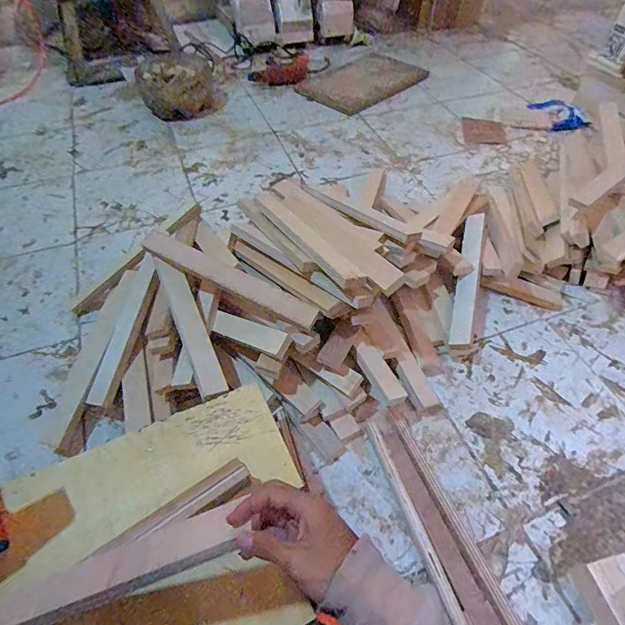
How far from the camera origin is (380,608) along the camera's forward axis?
30.1 centimetres

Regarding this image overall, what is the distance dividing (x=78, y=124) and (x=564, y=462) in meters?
1.56

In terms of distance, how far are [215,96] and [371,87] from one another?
541mm

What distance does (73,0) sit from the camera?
5.207 feet

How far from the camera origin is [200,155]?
1216 millimetres

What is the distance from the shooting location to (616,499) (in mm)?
631

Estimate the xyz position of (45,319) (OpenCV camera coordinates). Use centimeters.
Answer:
(-55.5, 1.4, 85.6)

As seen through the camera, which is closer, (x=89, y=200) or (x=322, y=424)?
(x=322, y=424)

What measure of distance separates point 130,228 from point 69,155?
1.232 feet

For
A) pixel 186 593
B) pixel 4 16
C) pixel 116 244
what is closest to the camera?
pixel 186 593

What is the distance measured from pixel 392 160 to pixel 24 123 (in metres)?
1.13

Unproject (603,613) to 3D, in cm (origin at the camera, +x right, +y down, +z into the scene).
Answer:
(37.5, 38.7, 53.0)

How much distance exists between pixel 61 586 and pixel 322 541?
328 millimetres

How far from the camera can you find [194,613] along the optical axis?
0.45 meters

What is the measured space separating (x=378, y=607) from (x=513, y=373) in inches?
22.87

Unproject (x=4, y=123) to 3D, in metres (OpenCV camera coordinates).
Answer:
(-0.942, -0.580, 1.264)

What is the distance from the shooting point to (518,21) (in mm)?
1860

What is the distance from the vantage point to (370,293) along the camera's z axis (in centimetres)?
64.3

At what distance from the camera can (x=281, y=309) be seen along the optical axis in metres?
0.69

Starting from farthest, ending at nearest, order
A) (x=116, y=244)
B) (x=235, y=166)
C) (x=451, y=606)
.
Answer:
(x=235, y=166), (x=116, y=244), (x=451, y=606)

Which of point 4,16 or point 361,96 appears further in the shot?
point 4,16

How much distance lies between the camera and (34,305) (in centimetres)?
88.0

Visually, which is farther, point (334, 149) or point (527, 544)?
point (334, 149)
